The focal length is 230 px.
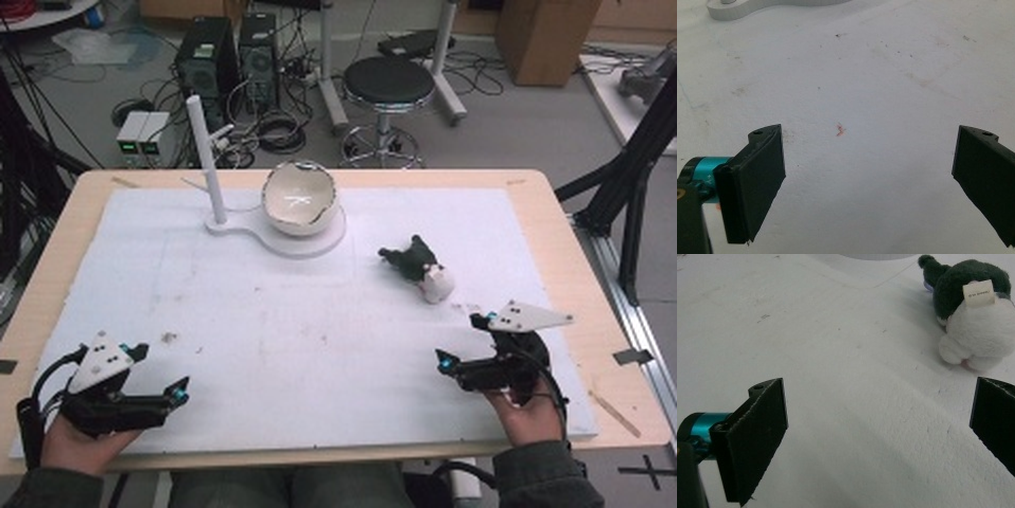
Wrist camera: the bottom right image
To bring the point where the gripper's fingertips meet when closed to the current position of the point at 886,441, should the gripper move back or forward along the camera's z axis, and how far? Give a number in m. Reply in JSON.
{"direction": "forward", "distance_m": 0.040}

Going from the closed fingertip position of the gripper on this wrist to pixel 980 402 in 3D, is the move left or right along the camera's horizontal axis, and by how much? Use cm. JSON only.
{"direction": "right", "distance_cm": 4.3}

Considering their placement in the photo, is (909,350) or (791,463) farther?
(909,350)

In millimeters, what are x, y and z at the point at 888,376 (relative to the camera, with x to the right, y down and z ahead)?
(35, -4, 186)

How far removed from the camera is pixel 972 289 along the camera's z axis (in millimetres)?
152

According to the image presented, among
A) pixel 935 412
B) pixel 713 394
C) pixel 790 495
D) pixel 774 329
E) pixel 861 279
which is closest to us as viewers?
pixel 790 495

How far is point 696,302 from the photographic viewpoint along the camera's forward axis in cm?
26.9

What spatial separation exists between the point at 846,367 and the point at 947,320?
98mm

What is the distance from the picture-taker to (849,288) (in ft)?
0.89

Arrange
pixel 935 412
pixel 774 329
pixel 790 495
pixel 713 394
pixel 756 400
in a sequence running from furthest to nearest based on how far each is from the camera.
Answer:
1. pixel 774 329
2. pixel 713 394
3. pixel 935 412
4. pixel 790 495
5. pixel 756 400

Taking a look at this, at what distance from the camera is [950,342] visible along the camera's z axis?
171 millimetres

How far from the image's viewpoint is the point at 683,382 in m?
0.19

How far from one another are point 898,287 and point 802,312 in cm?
11.7

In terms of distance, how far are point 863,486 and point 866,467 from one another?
0.037 ft

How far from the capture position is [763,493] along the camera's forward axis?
136 mm

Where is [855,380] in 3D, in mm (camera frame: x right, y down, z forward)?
(8, 0, 185)

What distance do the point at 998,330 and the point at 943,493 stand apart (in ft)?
0.36

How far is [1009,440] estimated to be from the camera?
0.08 m

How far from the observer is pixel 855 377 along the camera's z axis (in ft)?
0.61

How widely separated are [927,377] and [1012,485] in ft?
0.29

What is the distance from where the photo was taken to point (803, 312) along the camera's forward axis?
24.5 cm

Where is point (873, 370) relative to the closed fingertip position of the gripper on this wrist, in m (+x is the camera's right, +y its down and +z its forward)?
(0.010, -0.018, 0.079)

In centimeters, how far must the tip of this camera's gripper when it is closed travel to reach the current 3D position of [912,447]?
5.9

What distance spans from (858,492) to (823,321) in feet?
0.54

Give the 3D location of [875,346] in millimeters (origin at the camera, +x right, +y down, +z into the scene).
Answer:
(28, -31, 208)

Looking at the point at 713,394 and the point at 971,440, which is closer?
the point at 971,440

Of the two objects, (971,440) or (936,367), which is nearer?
(971,440)
